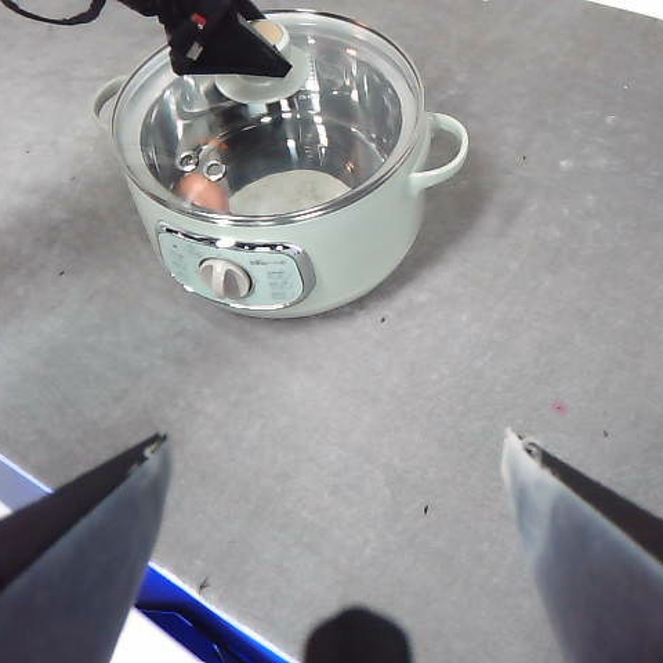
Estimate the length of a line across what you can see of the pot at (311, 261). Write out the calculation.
Actual size ≈ 23.3 cm
Edge pixels: (147, 229), (423, 91)
Apparent size = √((423 − 147)² + (229 − 91)²) = 309 px
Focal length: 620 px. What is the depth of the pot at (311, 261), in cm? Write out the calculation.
Depth = focal length × actual size ÷ apparent size = 620 × 23.3 ÷ 309 = 46.8 cm
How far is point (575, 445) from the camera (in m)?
0.464
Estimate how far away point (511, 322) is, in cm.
52.1
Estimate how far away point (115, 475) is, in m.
0.103
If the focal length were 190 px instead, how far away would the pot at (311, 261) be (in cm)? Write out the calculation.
Depth = focal length × actual size ÷ apparent size = 190 × 23.3 ÷ 309 = 14.3 cm
